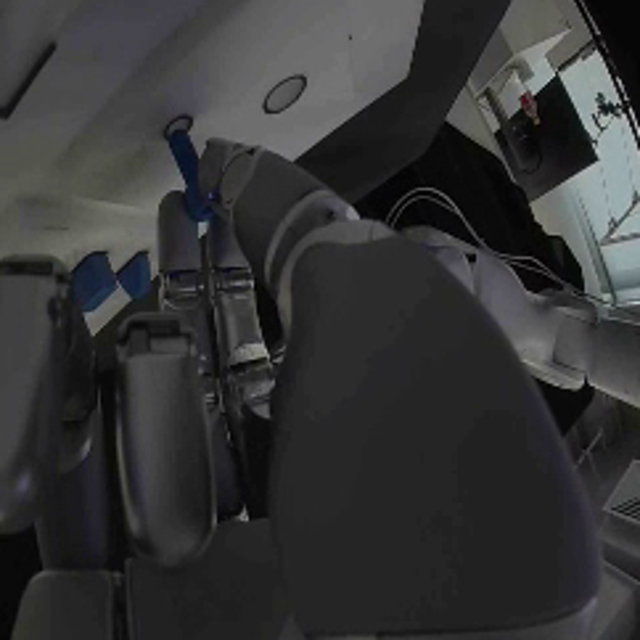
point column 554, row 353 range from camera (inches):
17.5
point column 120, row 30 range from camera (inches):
2.7
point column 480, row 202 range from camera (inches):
52.1
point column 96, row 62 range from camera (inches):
2.9
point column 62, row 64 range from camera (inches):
2.6
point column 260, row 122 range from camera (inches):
6.1
